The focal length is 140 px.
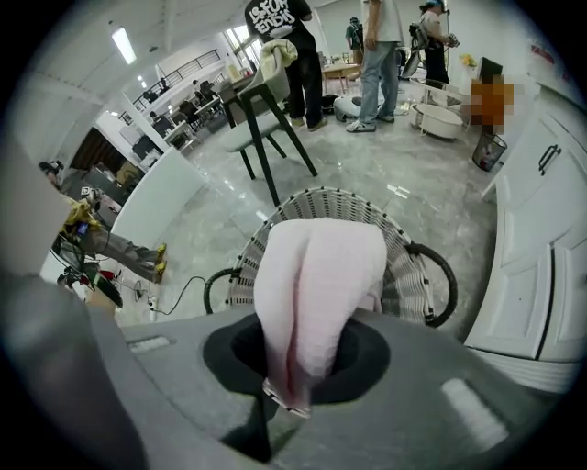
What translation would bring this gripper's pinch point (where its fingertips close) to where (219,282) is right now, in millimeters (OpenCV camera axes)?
(-493, 275, 710)

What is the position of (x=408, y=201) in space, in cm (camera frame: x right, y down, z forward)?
(64.0, -17.5, 65.6)

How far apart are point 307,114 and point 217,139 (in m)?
2.575

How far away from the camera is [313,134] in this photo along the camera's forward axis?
4.221 ft

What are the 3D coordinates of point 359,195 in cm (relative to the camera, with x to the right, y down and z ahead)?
(38.3, -22.3, 77.6)

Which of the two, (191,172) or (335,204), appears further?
(191,172)

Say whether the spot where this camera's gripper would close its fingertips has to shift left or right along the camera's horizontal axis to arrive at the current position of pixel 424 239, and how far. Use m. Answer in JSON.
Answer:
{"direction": "right", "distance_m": 0.645}

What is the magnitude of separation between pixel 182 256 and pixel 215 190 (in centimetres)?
76.2

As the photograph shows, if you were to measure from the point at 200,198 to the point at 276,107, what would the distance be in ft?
4.487

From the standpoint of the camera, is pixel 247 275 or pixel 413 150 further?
pixel 413 150

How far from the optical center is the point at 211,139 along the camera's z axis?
2864mm

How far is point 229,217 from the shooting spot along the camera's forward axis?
105.8cm

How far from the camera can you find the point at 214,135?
3073 millimetres

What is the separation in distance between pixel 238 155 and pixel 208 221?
1018 millimetres

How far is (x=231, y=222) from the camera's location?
101.9 cm

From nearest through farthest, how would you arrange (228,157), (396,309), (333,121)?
1. (396,309)
2. (333,121)
3. (228,157)

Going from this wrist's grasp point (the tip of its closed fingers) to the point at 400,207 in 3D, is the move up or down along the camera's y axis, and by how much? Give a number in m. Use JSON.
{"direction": "up", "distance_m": 0.187}

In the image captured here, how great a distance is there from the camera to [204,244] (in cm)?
101.7

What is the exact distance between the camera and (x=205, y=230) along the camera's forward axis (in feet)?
3.572

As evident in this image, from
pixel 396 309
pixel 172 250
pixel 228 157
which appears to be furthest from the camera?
pixel 228 157

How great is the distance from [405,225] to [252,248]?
0.734m

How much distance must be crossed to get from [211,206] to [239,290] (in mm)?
1253

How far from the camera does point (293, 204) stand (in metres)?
0.347

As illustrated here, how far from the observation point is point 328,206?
0.360m

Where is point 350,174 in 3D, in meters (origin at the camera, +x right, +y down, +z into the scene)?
(0.372, -0.389, 0.870)

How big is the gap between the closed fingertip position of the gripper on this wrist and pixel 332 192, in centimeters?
27.1
